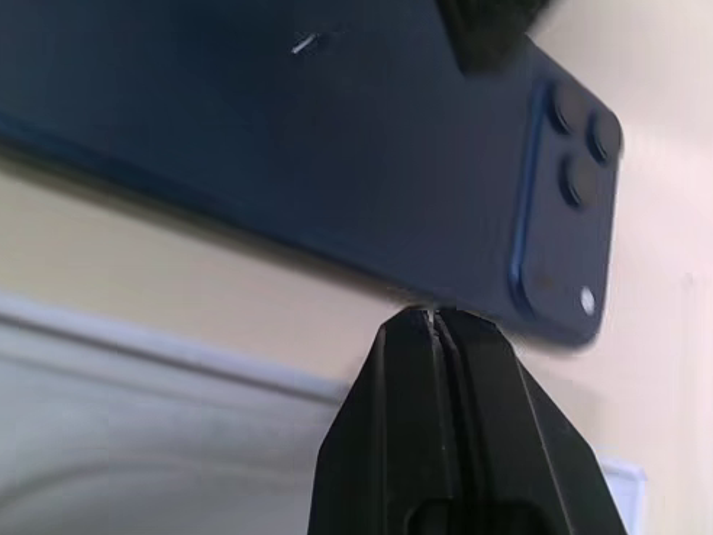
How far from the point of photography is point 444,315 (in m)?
0.086

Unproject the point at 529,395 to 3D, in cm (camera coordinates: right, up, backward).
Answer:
(2.1, -1.6, -6.9)

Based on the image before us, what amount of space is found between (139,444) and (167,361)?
0.014 metres

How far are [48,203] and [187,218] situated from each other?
2.2 centimetres

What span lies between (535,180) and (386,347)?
100 millimetres

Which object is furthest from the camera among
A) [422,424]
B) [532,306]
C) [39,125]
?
[532,306]

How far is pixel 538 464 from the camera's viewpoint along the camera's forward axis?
5.9cm

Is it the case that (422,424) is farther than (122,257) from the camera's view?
No

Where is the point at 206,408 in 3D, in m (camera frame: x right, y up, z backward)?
(-0.026, -0.025, -0.100)

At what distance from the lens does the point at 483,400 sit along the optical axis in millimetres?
65

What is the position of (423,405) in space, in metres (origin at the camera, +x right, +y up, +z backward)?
(0.008, -0.016, -0.066)

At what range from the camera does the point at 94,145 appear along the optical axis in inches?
3.77

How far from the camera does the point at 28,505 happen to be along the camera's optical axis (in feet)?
0.286

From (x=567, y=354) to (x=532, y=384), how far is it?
0.106 metres

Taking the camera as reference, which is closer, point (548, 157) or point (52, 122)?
point (52, 122)

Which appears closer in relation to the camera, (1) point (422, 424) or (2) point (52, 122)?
(1) point (422, 424)

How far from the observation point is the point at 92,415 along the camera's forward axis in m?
0.091

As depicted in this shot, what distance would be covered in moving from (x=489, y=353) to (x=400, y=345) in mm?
12

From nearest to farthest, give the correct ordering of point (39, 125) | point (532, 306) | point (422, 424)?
point (422, 424) < point (39, 125) < point (532, 306)

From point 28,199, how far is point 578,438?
0.091 meters

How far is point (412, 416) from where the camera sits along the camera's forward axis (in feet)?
0.209

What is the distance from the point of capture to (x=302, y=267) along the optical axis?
0.385ft

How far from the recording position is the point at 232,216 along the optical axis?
106 mm
